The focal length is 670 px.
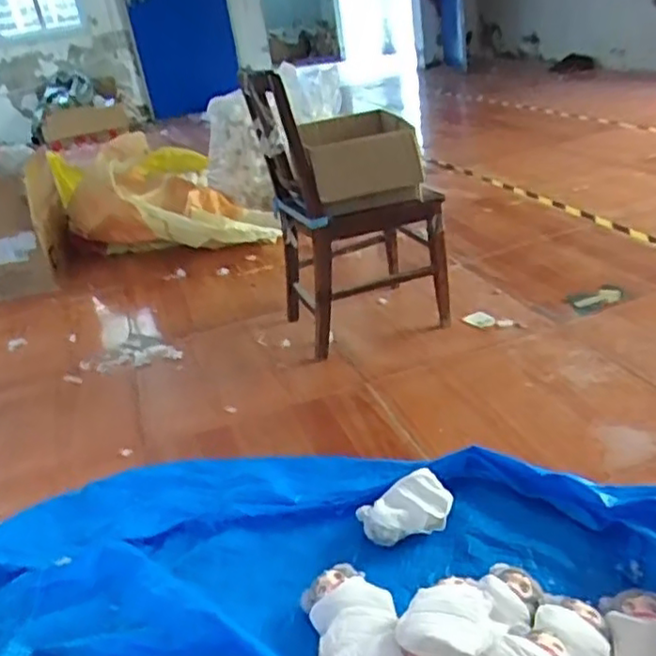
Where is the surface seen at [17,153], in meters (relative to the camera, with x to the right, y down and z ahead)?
(-1.165, -0.654, 2.501)

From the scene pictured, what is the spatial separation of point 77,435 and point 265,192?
1.269m

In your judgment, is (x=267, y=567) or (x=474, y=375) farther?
(x=474, y=375)

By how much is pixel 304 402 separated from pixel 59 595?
74.0 cm

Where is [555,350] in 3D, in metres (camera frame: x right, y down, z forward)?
(0.601, 0.058, 1.758)

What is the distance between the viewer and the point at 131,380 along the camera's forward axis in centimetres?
191.7

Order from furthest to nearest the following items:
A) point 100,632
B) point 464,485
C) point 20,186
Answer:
point 20,186, point 464,485, point 100,632

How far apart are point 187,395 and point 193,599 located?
73.2cm

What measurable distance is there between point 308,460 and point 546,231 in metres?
1.443

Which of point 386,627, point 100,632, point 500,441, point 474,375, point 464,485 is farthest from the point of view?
point 474,375

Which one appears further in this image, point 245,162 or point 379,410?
point 245,162

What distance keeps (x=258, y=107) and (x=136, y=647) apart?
1.187 m

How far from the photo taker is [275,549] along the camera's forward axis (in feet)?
4.116

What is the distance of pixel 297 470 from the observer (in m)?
1.427

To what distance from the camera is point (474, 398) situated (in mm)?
1600

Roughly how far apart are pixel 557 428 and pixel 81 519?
1042 mm

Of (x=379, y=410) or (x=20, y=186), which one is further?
(x=20, y=186)

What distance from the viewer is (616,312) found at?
73.19 inches

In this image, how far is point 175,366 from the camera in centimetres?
192.9

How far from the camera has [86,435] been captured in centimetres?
172.6

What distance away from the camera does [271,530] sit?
1293mm

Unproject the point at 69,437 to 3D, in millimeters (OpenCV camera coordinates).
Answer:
(-671, 284, 1728)

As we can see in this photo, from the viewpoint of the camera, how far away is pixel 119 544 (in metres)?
1.289
